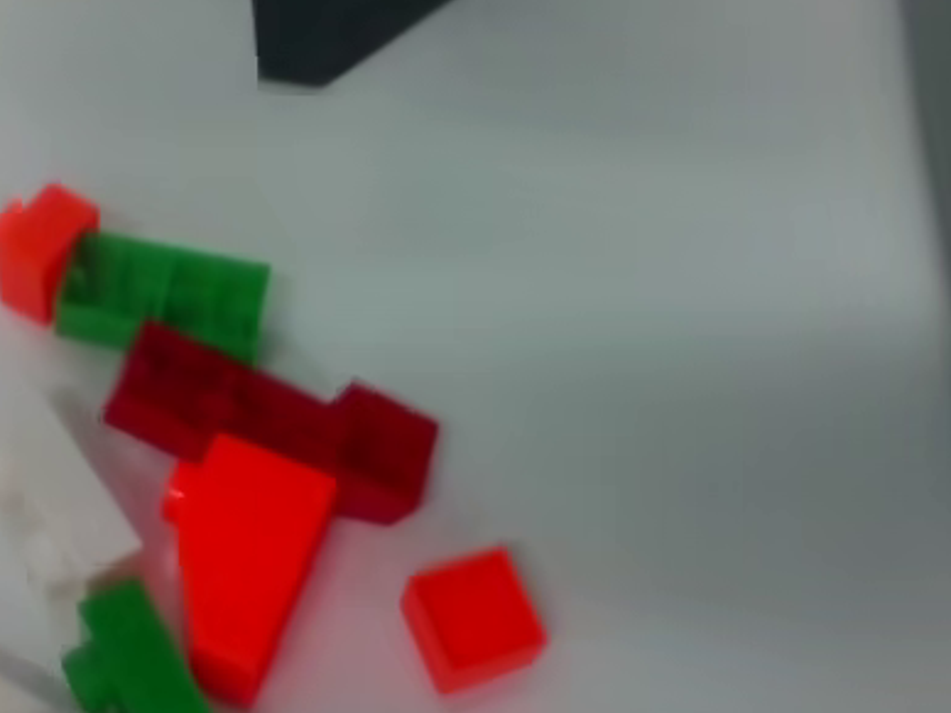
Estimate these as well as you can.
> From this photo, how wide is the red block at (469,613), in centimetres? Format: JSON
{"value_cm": 1.7}
